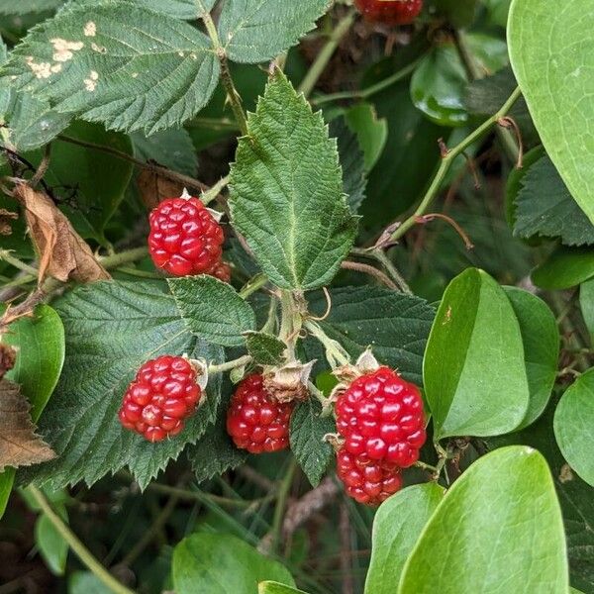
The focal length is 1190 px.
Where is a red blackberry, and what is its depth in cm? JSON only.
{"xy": [382, 418], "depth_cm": 22.9}
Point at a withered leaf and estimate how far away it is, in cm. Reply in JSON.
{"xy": [57, 240], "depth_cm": 26.9}
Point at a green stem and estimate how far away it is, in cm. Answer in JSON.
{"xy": [449, 162], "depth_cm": 28.5}
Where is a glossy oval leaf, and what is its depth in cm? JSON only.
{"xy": [493, 533], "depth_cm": 21.4}
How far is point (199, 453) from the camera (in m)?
0.269
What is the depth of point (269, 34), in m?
0.261
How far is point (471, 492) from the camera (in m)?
0.216
